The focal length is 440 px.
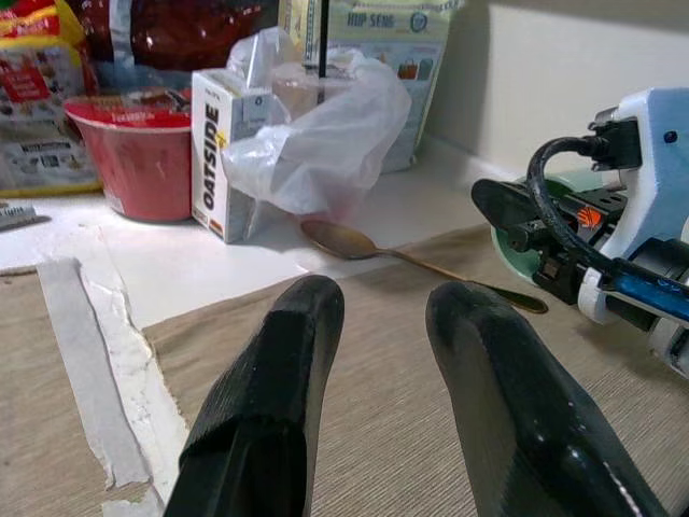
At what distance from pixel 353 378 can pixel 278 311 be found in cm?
18.2

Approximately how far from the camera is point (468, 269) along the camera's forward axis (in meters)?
0.355

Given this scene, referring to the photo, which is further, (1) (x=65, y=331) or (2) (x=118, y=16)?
(2) (x=118, y=16)

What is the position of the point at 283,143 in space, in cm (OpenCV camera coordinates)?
(-3.7, -6.5, 25.1)

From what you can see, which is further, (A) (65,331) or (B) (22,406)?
(A) (65,331)

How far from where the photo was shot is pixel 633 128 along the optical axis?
194 mm

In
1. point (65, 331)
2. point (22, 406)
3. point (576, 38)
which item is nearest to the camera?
point (22, 406)

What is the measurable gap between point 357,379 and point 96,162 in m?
0.274

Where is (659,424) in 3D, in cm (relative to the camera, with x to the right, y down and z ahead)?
(17.8, 9.7, 24.4)

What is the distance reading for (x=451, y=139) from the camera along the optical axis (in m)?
0.505

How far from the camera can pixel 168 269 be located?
322 millimetres

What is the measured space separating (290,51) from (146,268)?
21.1 centimetres

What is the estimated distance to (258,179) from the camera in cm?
26.4

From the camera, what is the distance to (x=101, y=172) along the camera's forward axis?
0.352 meters

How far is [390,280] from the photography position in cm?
33.3

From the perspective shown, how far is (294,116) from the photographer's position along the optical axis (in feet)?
1.011

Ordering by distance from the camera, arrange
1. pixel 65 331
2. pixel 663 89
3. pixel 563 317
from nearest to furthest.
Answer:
pixel 663 89 < pixel 65 331 < pixel 563 317

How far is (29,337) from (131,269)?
0.266ft

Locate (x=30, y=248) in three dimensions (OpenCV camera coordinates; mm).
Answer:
(-240, -5, 325)

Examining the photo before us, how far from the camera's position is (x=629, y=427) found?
0.241m

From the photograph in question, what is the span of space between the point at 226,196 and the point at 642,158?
26.4 centimetres

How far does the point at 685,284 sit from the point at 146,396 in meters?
0.268

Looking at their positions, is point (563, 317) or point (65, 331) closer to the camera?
point (65, 331)
